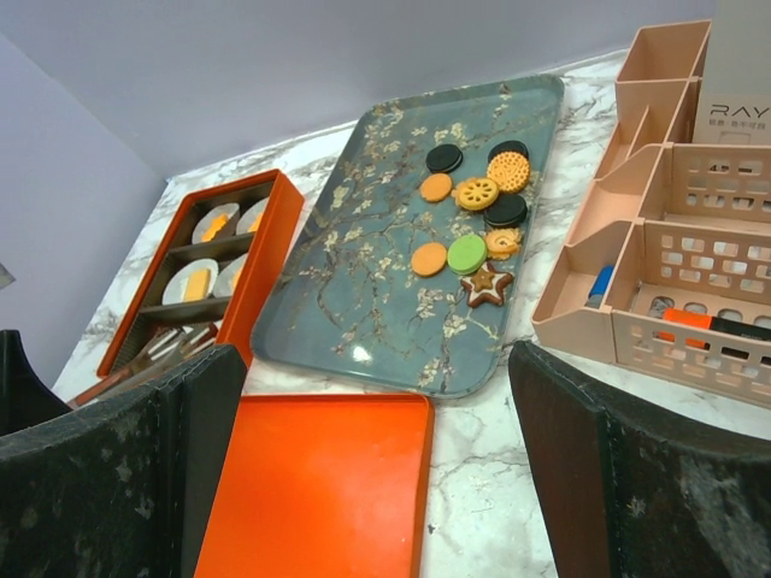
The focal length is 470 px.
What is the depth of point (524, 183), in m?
0.521
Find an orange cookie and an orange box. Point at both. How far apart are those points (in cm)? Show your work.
Orange cookie: pixel (429, 259), depth ≈ 52.2 cm
Orange box: pixel (269, 243), depth ≈ 61.7 cm
Difference across the image ≈ 20.3 cm
Depth difference = 61.7 - 52.2 = 9.5 cm
Distance = √(difference across the image² + depth difference²) = √(20.3² + 9.5²) = 22.4 cm
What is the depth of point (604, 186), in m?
0.443
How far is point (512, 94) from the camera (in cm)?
62.7
